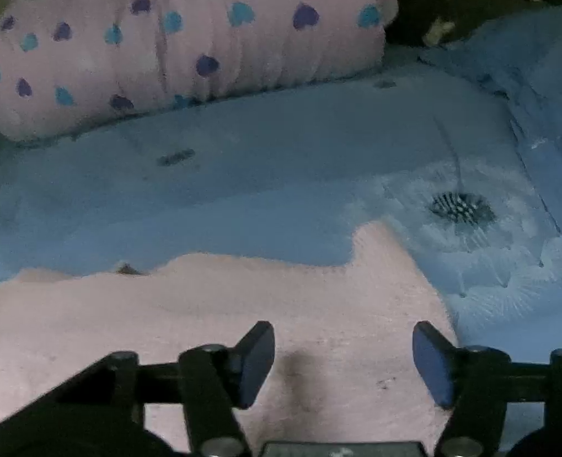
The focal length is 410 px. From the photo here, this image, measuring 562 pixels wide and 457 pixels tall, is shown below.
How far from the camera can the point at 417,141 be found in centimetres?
42.4

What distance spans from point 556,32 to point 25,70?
3.089ft

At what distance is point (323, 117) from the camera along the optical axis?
54.2cm

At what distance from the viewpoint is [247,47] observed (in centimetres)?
62.4

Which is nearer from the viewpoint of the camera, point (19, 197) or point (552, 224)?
point (552, 224)

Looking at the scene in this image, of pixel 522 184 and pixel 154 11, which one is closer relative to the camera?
pixel 522 184

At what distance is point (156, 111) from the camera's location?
72.0 centimetres

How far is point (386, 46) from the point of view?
2.841 ft

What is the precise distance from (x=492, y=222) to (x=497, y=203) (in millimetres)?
26

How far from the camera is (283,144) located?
48.6 centimetres

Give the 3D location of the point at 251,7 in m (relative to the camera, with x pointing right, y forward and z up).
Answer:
(-0.057, 0.587, 0.350)

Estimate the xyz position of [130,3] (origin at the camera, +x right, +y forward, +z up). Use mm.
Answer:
(-284, 624, 399)

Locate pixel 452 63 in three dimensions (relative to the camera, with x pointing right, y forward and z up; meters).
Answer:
(0.297, 0.646, 0.300)

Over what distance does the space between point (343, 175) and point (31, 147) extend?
2.486 feet

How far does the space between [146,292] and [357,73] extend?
0.579m

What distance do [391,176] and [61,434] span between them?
323mm

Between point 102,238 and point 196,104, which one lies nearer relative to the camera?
point 102,238

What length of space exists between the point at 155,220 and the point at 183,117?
0.348 m

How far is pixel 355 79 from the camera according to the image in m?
0.675

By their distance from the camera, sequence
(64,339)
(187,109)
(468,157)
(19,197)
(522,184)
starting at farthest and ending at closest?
(187,109)
(19,197)
(468,157)
(522,184)
(64,339)

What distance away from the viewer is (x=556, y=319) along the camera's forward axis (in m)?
0.173

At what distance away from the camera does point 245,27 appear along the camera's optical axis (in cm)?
60.3

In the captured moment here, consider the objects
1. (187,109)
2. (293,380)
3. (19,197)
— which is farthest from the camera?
(187,109)
